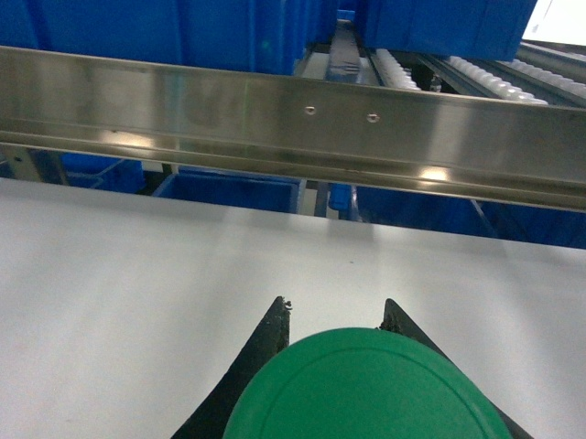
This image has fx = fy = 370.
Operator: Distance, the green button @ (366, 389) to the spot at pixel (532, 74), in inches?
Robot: 31.5 inches
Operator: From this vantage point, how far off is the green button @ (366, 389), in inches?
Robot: 2.5 inches
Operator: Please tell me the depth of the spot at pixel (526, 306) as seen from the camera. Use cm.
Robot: 37.6 centimeters
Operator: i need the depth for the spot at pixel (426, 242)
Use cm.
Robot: 43.5 centimeters
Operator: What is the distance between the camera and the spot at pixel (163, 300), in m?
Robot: 0.351 meters
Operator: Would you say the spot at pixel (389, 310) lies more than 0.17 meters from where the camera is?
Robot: no
